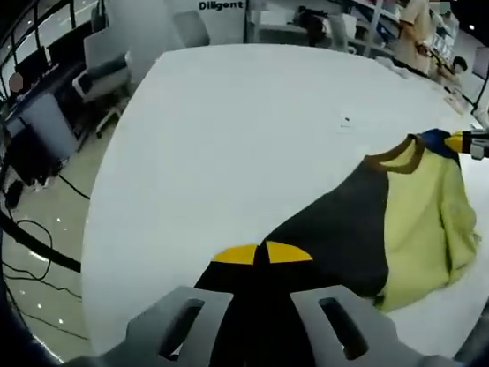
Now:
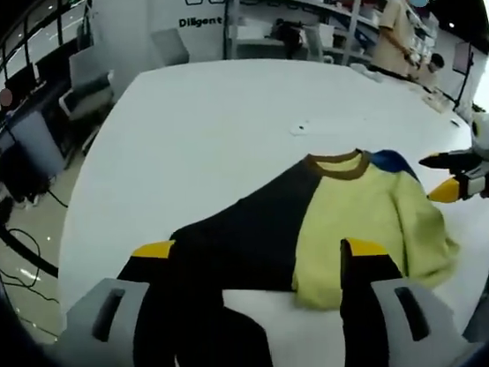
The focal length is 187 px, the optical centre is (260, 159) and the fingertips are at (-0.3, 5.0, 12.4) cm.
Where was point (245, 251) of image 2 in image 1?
[334, 258]
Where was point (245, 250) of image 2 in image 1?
[334, 257]
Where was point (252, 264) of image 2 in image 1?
[340, 271]
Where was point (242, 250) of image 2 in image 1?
[330, 257]
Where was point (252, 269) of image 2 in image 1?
[341, 276]
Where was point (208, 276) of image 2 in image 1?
[293, 283]
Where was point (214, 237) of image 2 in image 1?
[303, 240]
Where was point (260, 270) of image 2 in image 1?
[349, 276]
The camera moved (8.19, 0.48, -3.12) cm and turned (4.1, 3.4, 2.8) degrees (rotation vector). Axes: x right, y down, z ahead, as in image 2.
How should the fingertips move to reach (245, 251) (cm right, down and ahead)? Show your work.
Match in image 1: (334, 258)
Lens distortion: too large to triangulate
Depth by eye ≈ 18.3 cm
Right of the camera ≈ -1.6 cm
Down from the camera ≈ 9.9 cm
From the fingertips = (right, down, depth) − fingertips = (-1.6, 9.9, 18.3) − (-0.3, 5.0, 12.4) = (-1.3, 4.9, 5.9) cm
Is that point where the fingertips would close? no
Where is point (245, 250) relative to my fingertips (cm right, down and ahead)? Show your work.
Match in image 1: (334, 257)
Lens distortion: too large to triangulate
Depth by eye ≈ 18.4 cm
Right of the camera ≈ -1.6 cm
Down from the camera ≈ 9.9 cm
From the fingertips = (right, down, depth) − fingertips = (-1.6, 9.9, 18.4) − (-0.3, 5.0, 12.4) = (-1.3, 4.9, 6.0) cm
Is that point where the fingertips would close? no
